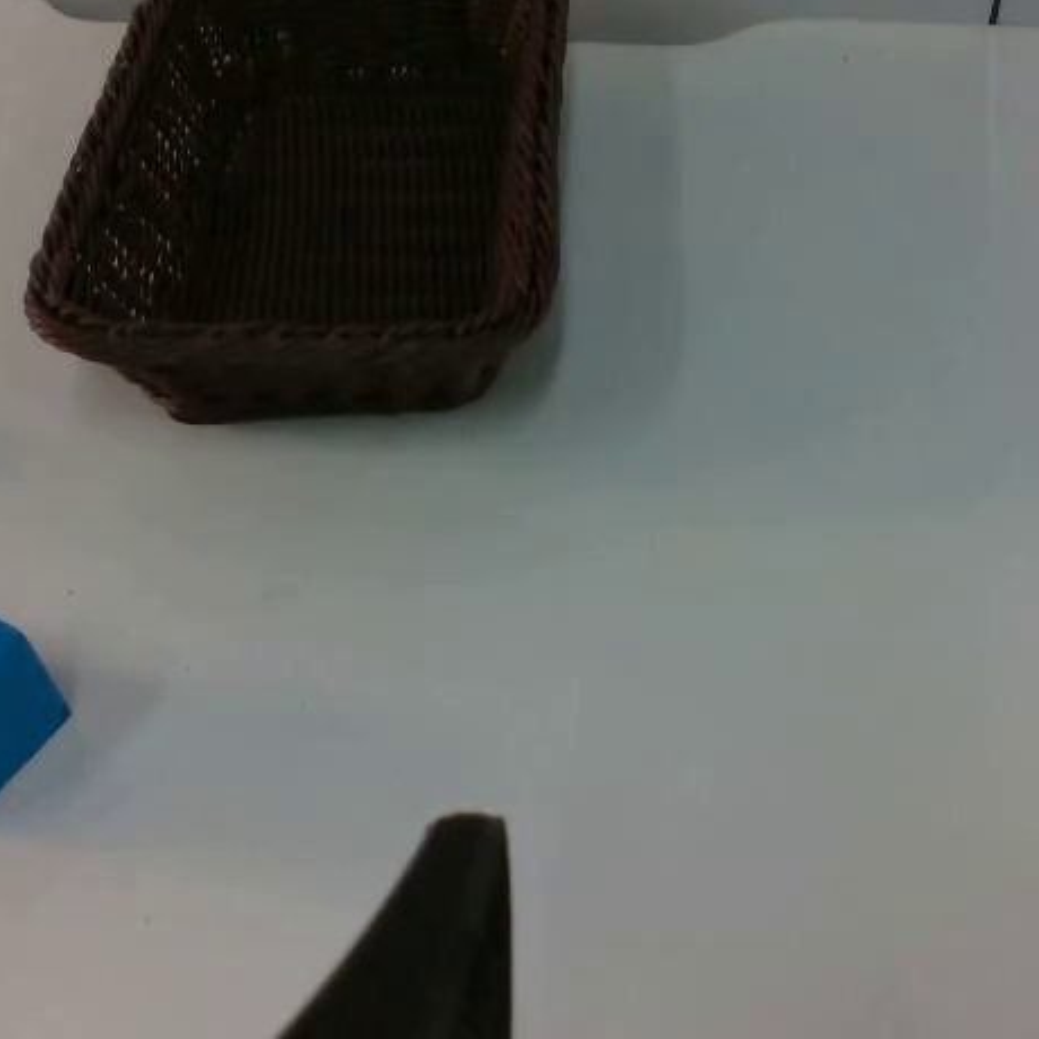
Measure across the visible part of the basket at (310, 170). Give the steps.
Physical size: about 19.5 cm
Edges: (59, 189), (559, 189)
Size in the image = 559 - 59 = 500 px
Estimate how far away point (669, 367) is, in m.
0.568
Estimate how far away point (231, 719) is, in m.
0.467
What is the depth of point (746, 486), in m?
0.523
